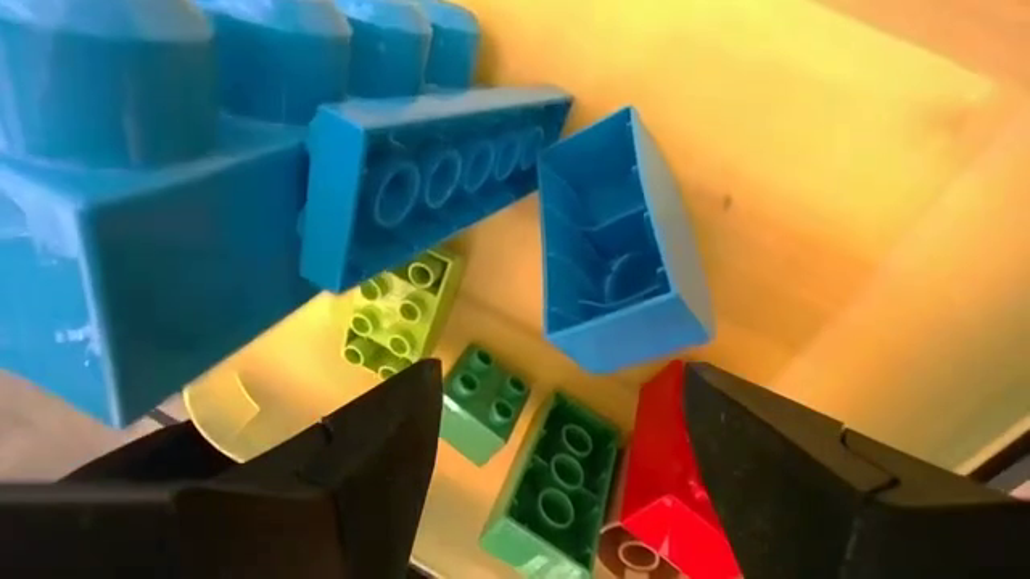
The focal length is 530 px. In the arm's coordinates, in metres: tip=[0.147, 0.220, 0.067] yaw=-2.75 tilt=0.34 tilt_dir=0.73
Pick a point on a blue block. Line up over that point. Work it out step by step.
Blue block: at (634, 240)
Where the gripper would land: (579, 348)
Offset right in the picture ≈ 0.006 m
Offset up in the picture ≈ 0.015 m
Picture right, in the arm's axes = (cos(yaw), sin(yaw)) = (cos(-2.75), sin(-2.75)) = (-0.924, -0.382)
Picture up, in the arm's axes = (-sin(yaw), cos(yaw)) = (0.382, -0.924)
Move = offset right * picture right + offset up * picture up = 0.006 * (-0.924, -0.382) + 0.015 * (0.382, -0.924) = (0.000, -0.016) m
Target = tip + move = (0.147, 0.220) + (0.000, -0.016) = (0.147, 0.204) m
Distance to move = sqrt(0.000^2 + (-0.016)^2) = 0.016 m
Lined up before the move (within 0.02 m)? 0.016 < 0.02, so yes
